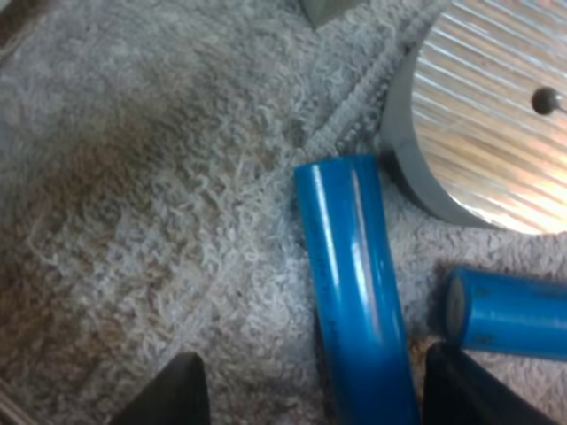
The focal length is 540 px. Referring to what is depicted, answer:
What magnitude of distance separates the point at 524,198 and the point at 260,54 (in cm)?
6.3

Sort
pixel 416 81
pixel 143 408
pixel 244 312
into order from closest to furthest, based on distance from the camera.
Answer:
pixel 143 408 → pixel 416 81 → pixel 244 312

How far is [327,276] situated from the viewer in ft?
0.37

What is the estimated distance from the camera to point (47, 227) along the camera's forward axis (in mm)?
116

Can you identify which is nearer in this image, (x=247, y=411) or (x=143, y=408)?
(x=143, y=408)

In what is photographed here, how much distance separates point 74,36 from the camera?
11.5cm

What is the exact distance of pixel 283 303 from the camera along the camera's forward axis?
122 mm

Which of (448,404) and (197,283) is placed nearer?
(448,404)

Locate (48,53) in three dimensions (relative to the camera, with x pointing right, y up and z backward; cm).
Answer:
(-5.2, 3.6, -11.4)

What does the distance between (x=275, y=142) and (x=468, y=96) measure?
0.04 m

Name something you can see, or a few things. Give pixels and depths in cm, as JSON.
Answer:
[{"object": "round disc", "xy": [483, 125], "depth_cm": 10.2}]

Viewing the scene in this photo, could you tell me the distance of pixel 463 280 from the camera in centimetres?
11.7

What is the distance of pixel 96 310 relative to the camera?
119 mm

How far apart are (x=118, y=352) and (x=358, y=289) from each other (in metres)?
0.06

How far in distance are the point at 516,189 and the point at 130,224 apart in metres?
0.08

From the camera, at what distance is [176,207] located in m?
0.12

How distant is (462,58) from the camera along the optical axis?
0.10 metres

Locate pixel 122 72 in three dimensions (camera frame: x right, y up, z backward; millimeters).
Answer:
(-37, 32, -116)
